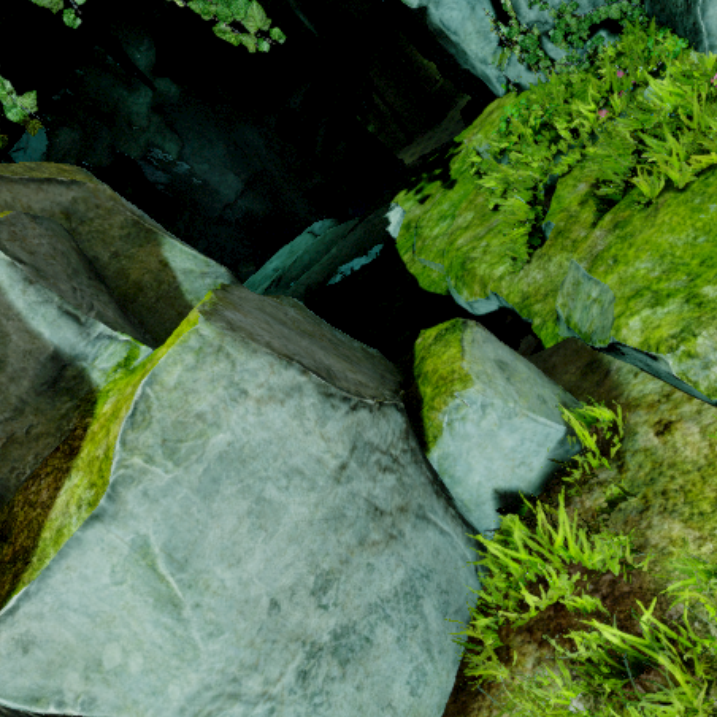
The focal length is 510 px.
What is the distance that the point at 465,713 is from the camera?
282 cm

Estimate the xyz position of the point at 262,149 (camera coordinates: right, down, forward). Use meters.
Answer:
(-4.78, -10.28, 24.16)

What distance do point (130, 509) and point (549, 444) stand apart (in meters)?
2.70

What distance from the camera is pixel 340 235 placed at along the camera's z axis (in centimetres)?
1400

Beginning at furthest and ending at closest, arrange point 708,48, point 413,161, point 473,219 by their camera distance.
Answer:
point 413,161 → point 473,219 → point 708,48

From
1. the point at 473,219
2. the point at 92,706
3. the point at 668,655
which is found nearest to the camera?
the point at 92,706

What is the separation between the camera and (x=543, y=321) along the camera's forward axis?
5191 mm

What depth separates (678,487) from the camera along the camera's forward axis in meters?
3.03

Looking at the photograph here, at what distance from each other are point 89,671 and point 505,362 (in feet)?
9.81

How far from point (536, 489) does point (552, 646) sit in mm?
1072

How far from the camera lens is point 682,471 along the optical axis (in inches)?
121

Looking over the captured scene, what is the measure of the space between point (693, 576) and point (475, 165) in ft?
21.0

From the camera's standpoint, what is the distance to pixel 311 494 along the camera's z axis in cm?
252

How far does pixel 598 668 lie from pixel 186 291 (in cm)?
320

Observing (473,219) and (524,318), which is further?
(473,219)

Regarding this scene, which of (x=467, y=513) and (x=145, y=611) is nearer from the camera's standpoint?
(x=145, y=611)

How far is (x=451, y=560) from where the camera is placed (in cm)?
322

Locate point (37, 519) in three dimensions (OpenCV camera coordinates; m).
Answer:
(-1.42, 0.70, 2.15)

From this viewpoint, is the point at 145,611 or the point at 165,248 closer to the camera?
the point at 145,611

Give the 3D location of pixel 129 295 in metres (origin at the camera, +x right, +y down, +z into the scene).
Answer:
(-1.60, -0.44, 3.39)

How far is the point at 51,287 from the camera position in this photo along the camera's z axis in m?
2.62

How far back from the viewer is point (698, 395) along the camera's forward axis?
319 centimetres

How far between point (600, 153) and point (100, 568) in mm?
4632
